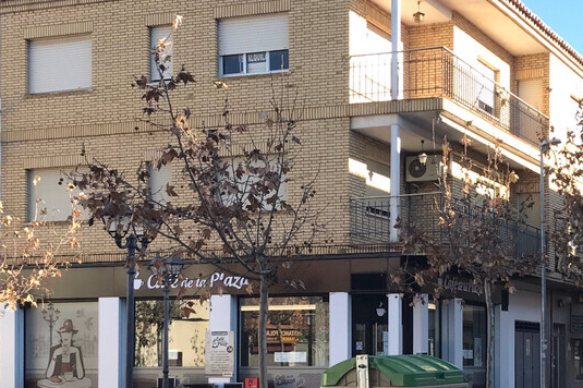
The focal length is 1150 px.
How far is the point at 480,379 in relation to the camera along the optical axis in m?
27.4

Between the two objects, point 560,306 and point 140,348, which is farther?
point 560,306

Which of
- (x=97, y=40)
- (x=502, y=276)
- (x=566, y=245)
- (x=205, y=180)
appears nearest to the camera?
(x=205, y=180)

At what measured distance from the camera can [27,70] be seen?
27418mm

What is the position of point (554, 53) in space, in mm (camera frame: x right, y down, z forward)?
(7192, -3841, 31059)

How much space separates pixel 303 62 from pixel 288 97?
0.89 metres

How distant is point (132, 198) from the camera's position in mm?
10996

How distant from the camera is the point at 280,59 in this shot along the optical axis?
82.1 ft

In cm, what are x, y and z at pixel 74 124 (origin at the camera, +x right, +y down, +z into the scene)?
(-497, -159, 2668)

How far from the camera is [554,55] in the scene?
3107cm

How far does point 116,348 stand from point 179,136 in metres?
15.9

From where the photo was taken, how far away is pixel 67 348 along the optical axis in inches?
1051

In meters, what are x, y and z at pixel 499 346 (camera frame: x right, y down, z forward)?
(5.24, 3.83, 28.62)

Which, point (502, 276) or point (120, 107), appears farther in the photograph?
point (120, 107)

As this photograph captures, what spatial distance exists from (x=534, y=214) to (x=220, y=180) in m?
20.8

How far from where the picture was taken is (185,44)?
25711 millimetres

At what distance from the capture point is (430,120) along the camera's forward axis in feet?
80.5

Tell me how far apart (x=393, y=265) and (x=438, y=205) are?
6.33ft

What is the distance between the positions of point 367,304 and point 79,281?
6.80 meters

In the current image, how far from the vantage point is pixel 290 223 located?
24.0 meters

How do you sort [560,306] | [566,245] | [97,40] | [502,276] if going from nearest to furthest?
[502,276]
[566,245]
[97,40]
[560,306]

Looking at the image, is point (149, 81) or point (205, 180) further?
point (149, 81)

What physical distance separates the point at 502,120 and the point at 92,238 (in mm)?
10594
